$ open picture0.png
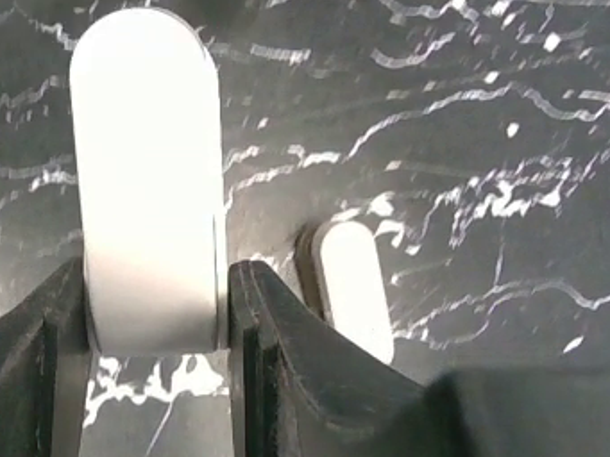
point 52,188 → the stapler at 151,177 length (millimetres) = 206
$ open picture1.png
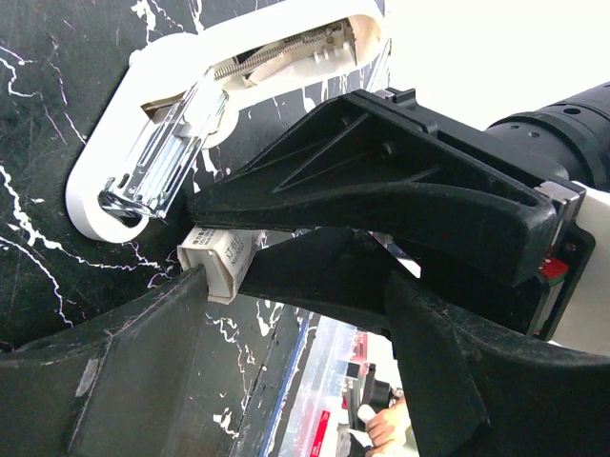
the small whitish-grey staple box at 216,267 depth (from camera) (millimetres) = 149
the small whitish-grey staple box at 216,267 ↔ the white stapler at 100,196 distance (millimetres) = 57
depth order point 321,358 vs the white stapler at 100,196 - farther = point 321,358
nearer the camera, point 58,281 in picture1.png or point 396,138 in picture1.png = point 58,281 in picture1.png
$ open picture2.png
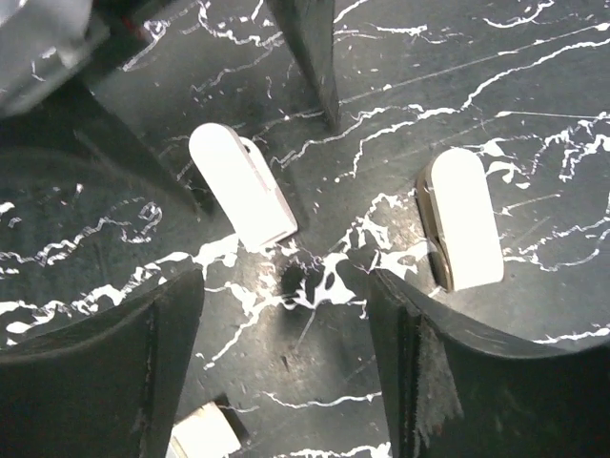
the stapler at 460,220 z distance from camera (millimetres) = 162
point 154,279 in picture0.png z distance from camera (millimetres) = 119
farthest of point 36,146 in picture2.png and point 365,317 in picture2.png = point 365,317 in picture2.png
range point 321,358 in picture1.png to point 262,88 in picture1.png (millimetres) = 423
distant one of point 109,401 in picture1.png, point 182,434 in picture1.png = point 182,434 in picture1.png
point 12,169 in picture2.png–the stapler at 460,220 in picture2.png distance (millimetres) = 170
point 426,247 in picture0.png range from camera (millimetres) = 333
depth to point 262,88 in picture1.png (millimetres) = 128
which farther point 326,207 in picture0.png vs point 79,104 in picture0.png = point 326,207 in picture0.png
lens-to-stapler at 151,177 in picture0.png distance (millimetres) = 113
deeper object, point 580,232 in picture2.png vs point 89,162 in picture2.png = point 580,232 in picture2.png
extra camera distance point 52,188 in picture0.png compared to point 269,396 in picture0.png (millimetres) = 203
